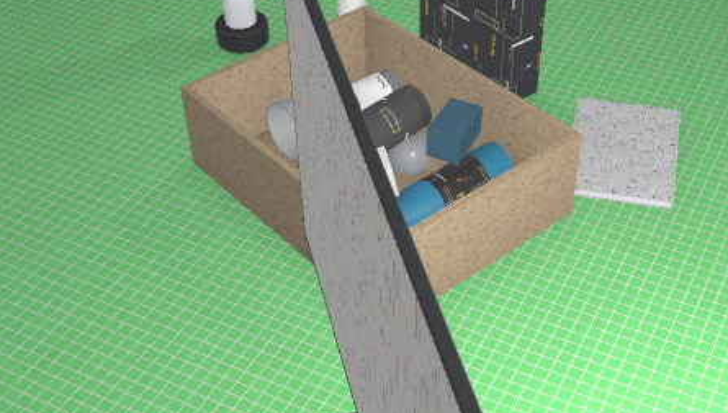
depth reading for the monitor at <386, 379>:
2.4 ft
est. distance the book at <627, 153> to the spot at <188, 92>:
1.9 ft
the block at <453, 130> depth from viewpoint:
4.2 ft
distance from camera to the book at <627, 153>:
4.5 ft
